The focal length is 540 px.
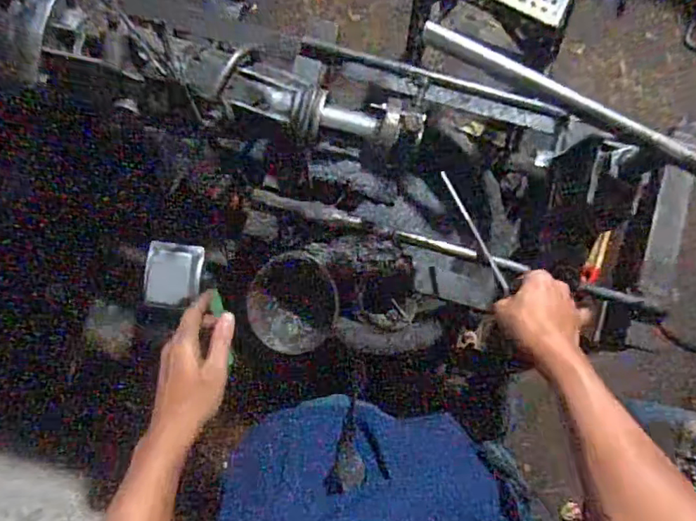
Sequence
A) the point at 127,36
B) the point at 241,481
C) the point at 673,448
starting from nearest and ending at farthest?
the point at 241,481 → the point at 127,36 → the point at 673,448

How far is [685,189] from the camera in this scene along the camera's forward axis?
2.122 ft

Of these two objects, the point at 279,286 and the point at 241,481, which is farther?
the point at 279,286

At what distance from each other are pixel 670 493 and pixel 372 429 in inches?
10.01

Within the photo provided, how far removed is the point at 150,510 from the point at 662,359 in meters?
0.59

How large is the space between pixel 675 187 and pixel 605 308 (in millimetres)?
171

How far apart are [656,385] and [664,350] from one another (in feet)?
0.15

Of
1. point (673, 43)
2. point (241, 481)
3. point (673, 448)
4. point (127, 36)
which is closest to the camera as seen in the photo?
point (241, 481)

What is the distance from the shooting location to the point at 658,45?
51.70 inches

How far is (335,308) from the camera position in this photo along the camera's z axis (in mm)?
676

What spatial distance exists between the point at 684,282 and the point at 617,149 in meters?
0.22

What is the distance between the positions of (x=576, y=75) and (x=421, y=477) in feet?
4.34

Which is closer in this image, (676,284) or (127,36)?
(127,36)

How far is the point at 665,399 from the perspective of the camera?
0.65m

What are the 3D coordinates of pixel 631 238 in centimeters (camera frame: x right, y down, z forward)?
(36.1, -2.8, 68.3)

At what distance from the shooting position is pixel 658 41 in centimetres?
131.1

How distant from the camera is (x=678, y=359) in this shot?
63.9 centimetres

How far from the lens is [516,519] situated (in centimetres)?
39.5

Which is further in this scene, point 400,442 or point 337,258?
point 337,258

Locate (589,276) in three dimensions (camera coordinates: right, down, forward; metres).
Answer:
(0.315, 0.021, 0.699)

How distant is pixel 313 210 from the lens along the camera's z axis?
670 mm

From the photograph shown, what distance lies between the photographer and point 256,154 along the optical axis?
0.65 m

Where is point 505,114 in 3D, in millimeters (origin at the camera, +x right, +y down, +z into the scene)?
(218, -204, 745)
